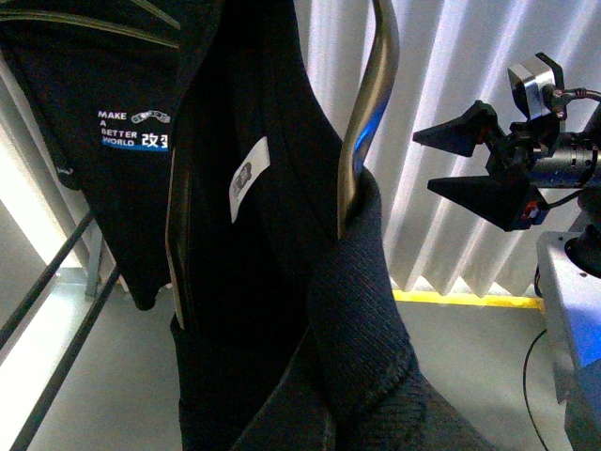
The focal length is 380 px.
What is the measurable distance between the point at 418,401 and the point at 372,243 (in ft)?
0.094

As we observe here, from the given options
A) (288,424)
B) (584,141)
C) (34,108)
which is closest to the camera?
(288,424)

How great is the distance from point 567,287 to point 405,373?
50.2 centimetres

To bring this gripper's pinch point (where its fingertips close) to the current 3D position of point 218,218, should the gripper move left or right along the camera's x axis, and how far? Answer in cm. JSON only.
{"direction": "left", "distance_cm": 4.9}

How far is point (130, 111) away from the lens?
31.54 inches

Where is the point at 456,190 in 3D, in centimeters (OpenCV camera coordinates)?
(16.0, -4.1, 38.1)

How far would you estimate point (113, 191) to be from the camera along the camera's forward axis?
93.3 cm

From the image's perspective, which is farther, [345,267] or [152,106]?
[152,106]

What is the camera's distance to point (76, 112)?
0.799 metres

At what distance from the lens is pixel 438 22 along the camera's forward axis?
32.37 inches

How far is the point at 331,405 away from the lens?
6.1 centimetres

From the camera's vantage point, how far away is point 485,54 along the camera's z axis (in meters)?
0.860

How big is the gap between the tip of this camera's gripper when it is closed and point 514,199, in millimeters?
314

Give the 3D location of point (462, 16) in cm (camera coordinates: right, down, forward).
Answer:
(36.2, -47.9, 82.8)

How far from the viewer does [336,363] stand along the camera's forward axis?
66mm

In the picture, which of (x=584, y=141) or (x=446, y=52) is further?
(x=446, y=52)

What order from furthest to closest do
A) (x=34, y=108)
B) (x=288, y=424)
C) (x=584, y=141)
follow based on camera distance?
(x=34, y=108) → (x=584, y=141) → (x=288, y=424)

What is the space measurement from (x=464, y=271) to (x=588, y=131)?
37.05 inches

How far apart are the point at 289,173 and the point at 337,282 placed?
0.198 feet

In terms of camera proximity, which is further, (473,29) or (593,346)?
(473,29)

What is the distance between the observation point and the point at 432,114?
929 mm

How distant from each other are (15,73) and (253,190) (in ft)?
2.727

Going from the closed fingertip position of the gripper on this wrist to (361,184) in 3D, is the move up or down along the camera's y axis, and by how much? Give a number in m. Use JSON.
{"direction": "up", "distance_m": 0.028}

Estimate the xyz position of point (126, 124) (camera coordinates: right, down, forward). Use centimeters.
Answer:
(-38.4, -23.5, 82.4)

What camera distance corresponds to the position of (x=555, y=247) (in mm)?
505

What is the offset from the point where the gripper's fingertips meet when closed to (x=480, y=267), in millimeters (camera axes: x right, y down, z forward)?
(564, 97, 1087)
